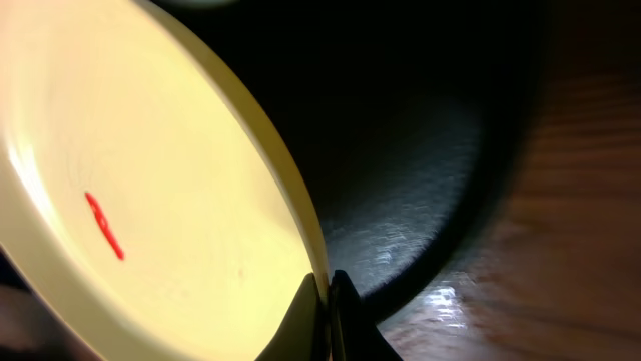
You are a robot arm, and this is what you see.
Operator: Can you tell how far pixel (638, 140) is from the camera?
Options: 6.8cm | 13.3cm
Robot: 13.3cm
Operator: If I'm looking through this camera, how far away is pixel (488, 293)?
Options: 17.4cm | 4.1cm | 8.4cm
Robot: 17.4cm
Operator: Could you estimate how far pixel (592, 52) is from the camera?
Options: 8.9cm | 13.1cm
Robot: 13.1cm
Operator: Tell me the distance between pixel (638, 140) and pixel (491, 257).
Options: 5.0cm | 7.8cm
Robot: 7.8cm
